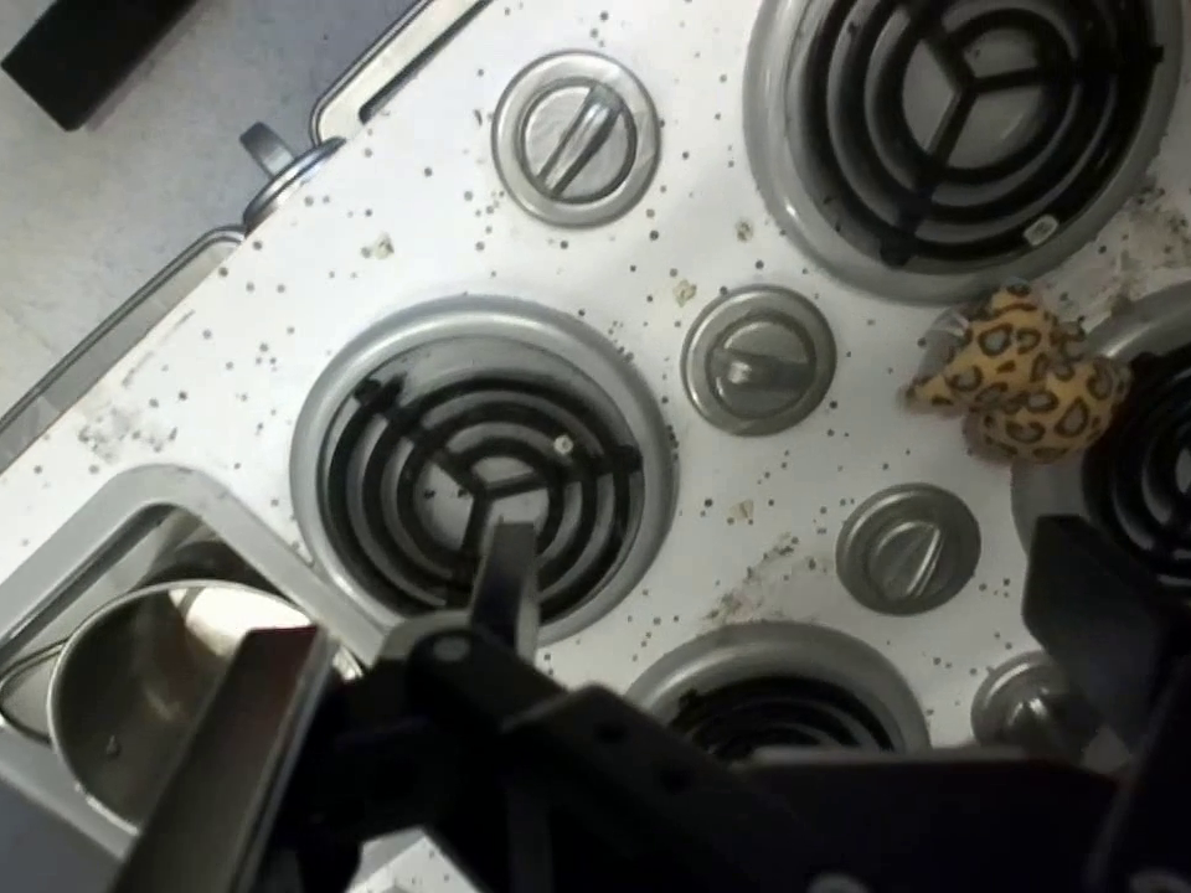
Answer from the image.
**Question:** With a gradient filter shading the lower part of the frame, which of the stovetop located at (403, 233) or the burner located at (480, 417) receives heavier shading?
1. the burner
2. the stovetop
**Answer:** 1

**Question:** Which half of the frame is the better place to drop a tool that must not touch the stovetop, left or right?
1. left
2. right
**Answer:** 2

